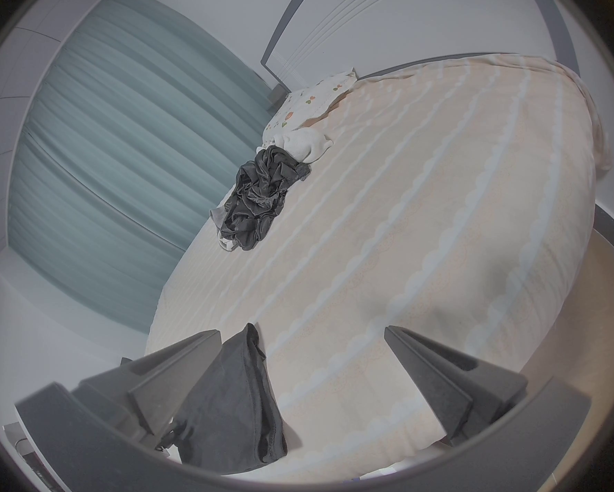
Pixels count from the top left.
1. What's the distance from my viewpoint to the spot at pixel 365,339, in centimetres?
16.6 cm, roughly.
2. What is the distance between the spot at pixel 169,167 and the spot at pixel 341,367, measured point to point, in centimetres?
Close to 176.2 cm.
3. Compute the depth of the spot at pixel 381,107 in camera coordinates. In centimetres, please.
37.7 cm, roughly.
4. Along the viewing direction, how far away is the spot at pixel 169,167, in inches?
46.8 in, roughly.
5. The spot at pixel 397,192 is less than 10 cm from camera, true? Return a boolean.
false
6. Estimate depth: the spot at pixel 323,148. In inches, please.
Roughly 17.4 in.
